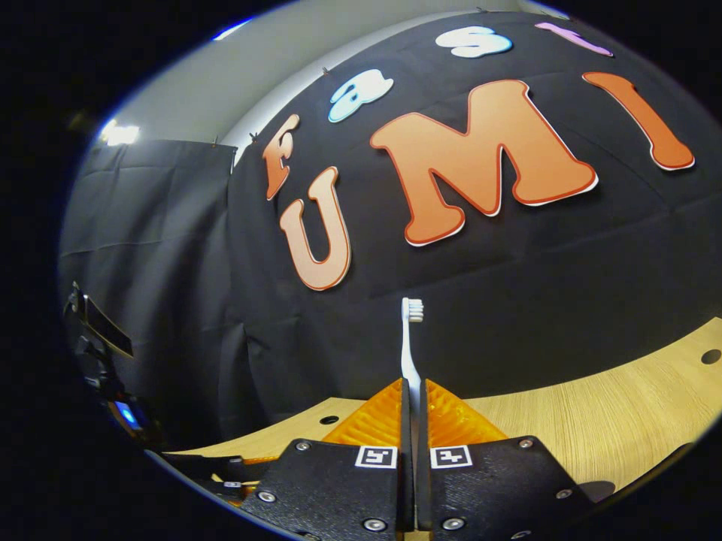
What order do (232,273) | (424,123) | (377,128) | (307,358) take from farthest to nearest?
(232,273), (307,358), (377,128), (424,123)

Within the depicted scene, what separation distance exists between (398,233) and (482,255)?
6.47 inches

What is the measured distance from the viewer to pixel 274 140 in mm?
787

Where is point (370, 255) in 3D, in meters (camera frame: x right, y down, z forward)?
(0.019, -0.036, 0.495)

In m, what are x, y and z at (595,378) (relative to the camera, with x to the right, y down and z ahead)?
(0.372, 0.207, 0.212)

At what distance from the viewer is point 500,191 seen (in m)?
0.308

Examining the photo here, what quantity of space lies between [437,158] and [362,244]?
248 millimetres

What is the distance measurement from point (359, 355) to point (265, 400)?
23.06 inches

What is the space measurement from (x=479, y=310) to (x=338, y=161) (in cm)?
49.9

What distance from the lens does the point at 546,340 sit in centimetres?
28.3

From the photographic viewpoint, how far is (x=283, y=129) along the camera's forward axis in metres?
0.740

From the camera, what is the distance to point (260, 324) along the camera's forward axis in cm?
79.3

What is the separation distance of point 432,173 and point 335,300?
0.387m

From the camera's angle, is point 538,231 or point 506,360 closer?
point 538,231

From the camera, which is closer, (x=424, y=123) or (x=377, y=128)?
(x=424, y=123)

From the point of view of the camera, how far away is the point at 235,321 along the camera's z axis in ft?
2.710

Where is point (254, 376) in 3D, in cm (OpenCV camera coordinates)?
(-44.7, 46.2, 80.7)

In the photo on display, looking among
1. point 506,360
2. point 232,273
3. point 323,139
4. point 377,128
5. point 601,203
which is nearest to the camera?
point 601,203

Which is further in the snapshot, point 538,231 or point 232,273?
point 232,273

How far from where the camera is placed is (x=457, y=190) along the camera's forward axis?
35.4cm

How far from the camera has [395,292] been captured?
0.463 m

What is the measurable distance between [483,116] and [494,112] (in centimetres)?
2.3

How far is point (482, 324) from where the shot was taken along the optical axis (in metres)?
0.355
